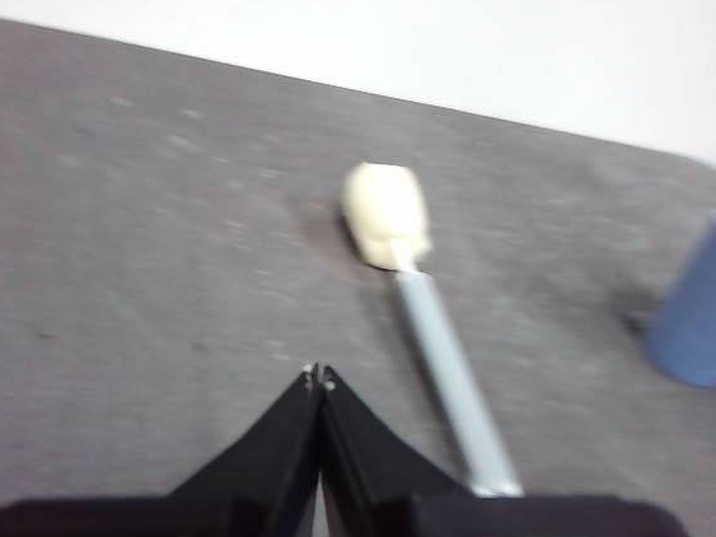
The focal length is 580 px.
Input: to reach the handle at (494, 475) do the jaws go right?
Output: yes
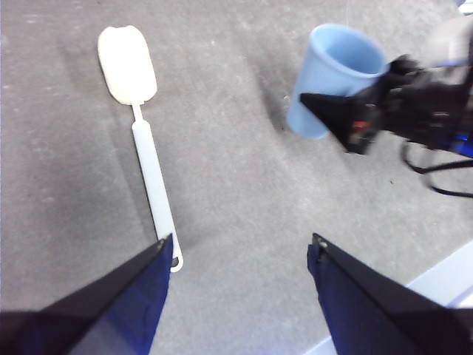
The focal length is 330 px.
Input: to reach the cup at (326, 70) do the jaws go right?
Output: yes
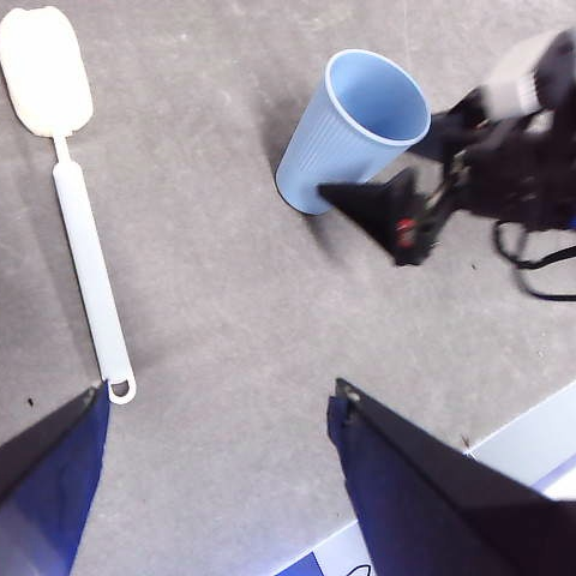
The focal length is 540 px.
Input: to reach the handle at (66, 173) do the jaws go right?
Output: no
